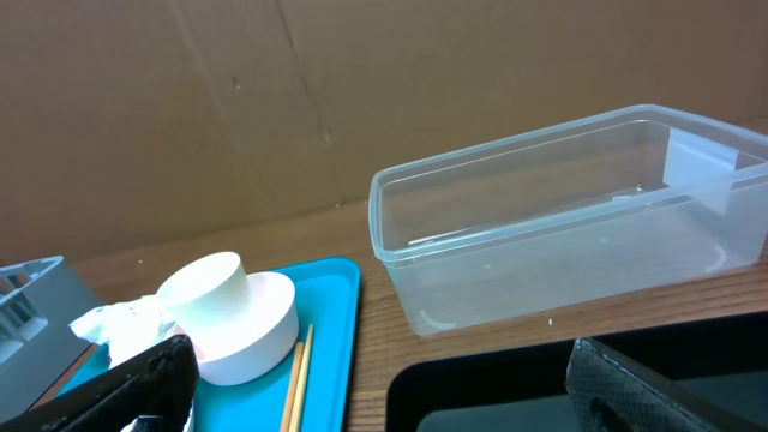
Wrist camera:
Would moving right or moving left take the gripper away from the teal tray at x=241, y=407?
Right.
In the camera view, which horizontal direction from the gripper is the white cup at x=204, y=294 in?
Left.
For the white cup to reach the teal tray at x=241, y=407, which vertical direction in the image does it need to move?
Down.
